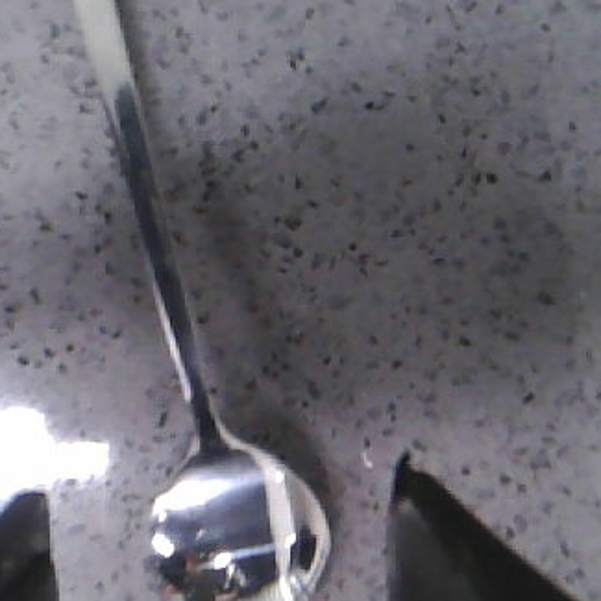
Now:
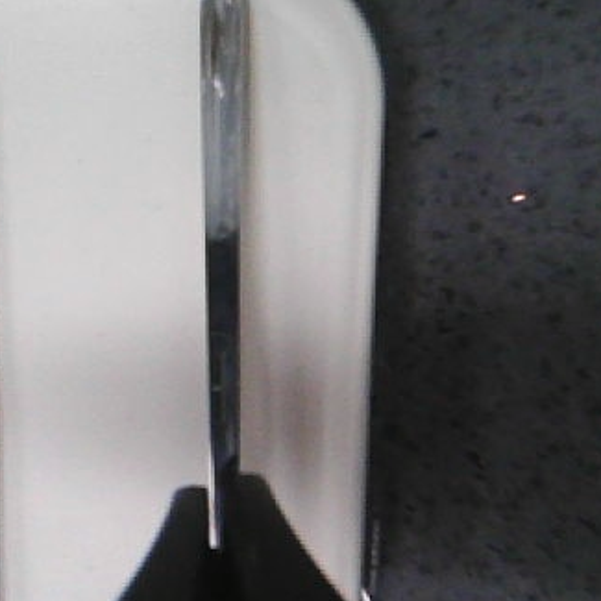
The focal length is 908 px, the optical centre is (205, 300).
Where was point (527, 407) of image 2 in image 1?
out of view
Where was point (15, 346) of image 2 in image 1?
out of view
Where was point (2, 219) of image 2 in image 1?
out of view
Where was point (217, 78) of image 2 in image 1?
out of view
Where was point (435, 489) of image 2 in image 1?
out of view
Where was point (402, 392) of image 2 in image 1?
out of view
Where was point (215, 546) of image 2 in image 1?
on the gripper
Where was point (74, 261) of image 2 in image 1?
out of view
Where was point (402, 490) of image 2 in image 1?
out of view
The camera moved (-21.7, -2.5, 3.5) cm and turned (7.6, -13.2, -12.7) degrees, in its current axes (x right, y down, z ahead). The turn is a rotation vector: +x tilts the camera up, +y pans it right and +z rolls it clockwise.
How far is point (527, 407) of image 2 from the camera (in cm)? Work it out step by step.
Match in image 1: out of view, so can't triangulate
Depth by eye ~ 18.1 cm
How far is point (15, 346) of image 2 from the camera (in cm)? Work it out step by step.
Match in image 1: out of view, so can't triangulate
Depth by eye ~ 20.0 cm
